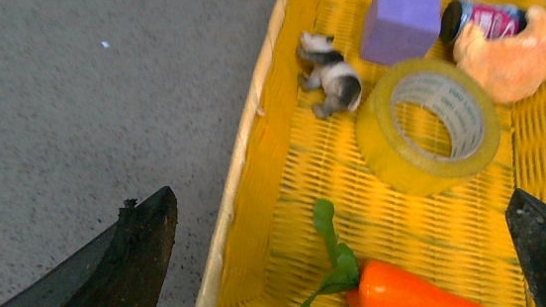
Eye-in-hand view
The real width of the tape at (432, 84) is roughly 10 cm.
